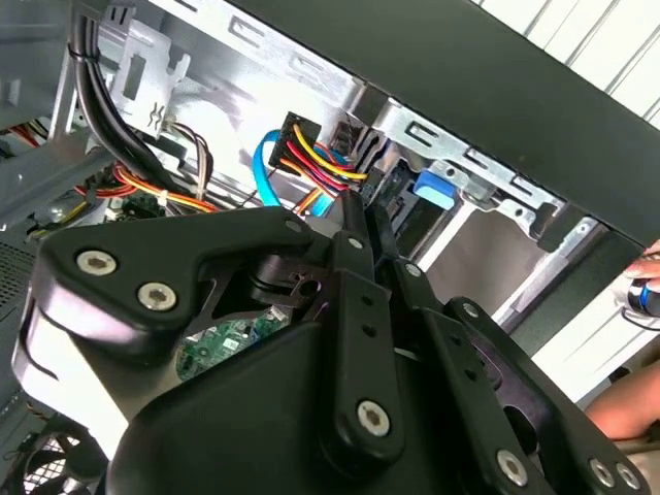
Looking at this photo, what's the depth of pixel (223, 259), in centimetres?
approximately 9.2 cm
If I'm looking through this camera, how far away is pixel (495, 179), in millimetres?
approximately 155 mm
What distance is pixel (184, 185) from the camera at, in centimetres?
approximately 32.2 cm
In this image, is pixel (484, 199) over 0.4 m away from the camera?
no
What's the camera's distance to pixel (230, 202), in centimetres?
approximately 34.0 cm
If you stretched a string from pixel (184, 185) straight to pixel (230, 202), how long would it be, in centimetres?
approximately 3.9 cm
